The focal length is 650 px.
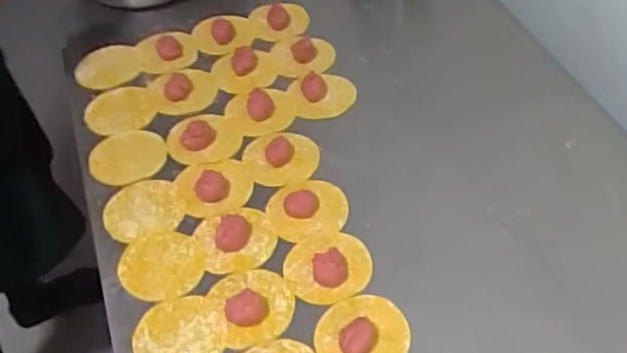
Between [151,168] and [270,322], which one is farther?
[151,168]

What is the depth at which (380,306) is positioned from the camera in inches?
24.25

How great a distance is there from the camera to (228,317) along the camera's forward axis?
608mm

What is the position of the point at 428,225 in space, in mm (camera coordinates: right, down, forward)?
(124, 53, 694)

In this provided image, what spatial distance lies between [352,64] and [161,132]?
28.3 cm

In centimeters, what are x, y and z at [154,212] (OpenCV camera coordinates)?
(-17.4, 3.9, 70.6)

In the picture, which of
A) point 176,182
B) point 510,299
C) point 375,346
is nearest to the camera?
point 375,346

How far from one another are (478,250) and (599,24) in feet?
2.356

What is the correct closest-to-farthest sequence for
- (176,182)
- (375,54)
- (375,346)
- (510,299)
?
1. (375,346)
2. (510,299)
3. (176,182)
4. (375,54)

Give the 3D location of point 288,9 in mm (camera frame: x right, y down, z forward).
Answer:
(-36, -239, 928)

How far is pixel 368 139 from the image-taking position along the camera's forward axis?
765 mm

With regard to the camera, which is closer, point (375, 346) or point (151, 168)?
point (375, 346)

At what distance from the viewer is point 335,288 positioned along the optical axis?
628 mm

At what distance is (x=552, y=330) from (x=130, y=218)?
0.452 metres

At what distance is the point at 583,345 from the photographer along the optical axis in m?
0.626

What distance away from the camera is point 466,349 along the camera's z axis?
0.657 metres

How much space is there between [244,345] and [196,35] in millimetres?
480

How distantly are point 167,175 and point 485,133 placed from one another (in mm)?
368

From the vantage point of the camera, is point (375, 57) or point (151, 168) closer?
point (151, 168)

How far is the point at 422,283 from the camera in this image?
2.205ft

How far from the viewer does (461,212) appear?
688 mm

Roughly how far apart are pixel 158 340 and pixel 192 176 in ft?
0.645

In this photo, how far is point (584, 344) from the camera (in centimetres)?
62.6
